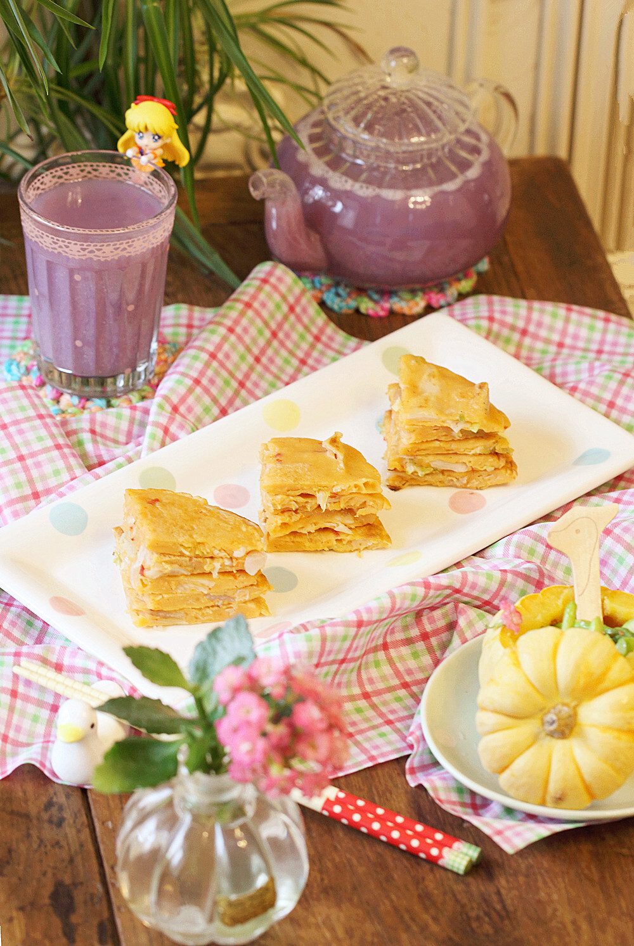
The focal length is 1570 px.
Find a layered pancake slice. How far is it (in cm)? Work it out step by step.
Pixel: (187, 561)
Opposite edges: (115, 529), (263, 595)
Span in the image = √((263 − 115)² + (595 − 529)²) = 162 px
True span ≈ 8.0 cm
Depth = focal length × true span / span in the image = 1570 × 8.0 / 162 = 77.5 cm
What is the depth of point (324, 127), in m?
0.98
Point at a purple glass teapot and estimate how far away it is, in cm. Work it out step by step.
Pixel: (391, 178)
Opposite edges: (268, 241), (516, 115)
Span in the image = √((516 − 268)² + (241 − 115)²) = 278 px
True span ≈ 17.2 cm
Depth = focal length × true span / span in the image = 1570 × 17.2 / 278 = 97.1 cm
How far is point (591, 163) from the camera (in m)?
1.26
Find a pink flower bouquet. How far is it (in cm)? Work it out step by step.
Pixel: (229, 720)
Opposite edges: (102, 710), (343, 720)
Span in the image = √((343 − 102)² + (720 − 710)²) = 241 px
True span ≈ 8.9 cm
Depth = focal length × true span / span in the image = 1570 × 8.9 / 241 = 58.0 cm
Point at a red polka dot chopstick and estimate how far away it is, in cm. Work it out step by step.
Pixel: (394, 829)
Opposite edges: (293, 789), (477, 861)
Span in the image = √((477 − 293)² + (861 − 789)²) = 198 px
True span ≈ 8.5 cm
Depth = focal length × true span / span in the image = 1570 × 8.5 / 198 = 67.4 cm
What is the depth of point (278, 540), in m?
0.83
